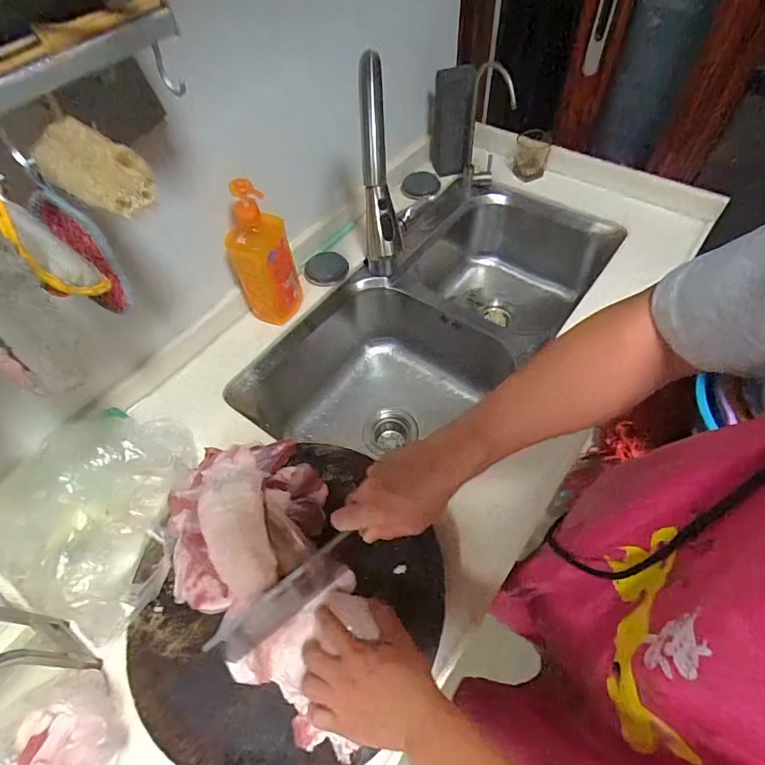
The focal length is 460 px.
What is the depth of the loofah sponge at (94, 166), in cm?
39.0
